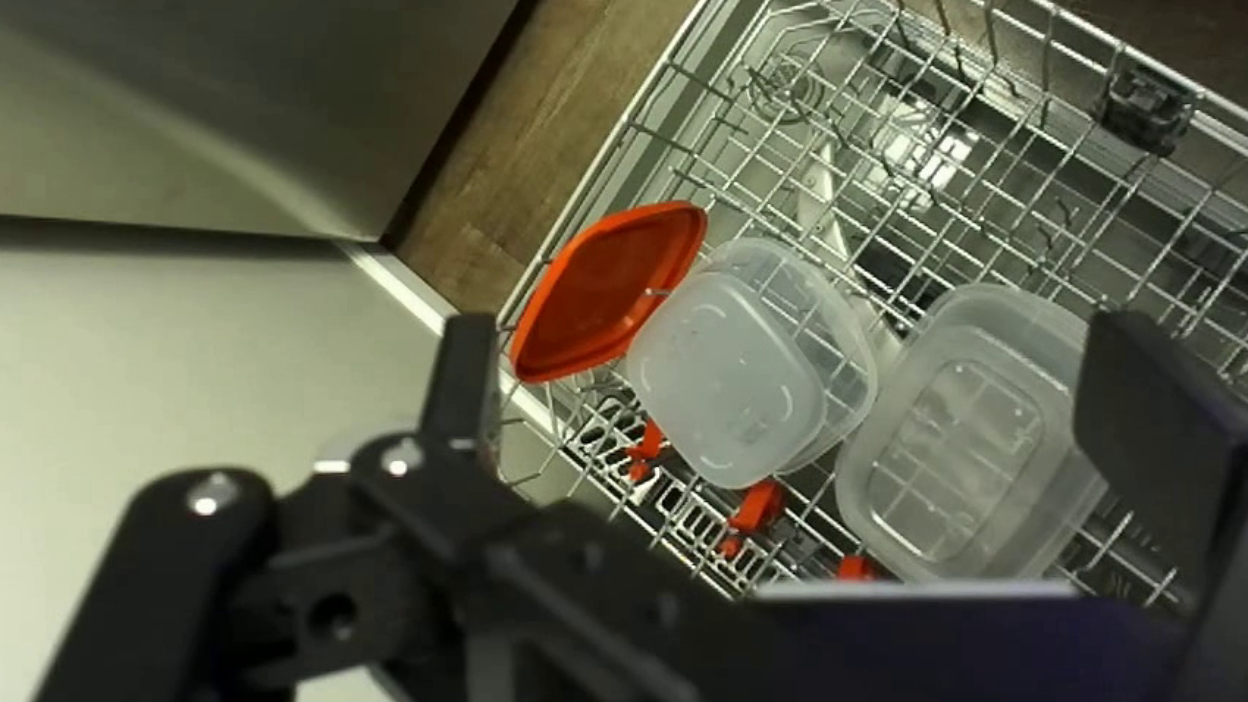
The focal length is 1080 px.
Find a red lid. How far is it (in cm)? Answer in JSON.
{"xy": [608, 292], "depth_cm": 79.0}
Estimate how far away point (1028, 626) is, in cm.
9.3
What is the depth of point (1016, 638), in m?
0.09
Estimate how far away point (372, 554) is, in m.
0.11
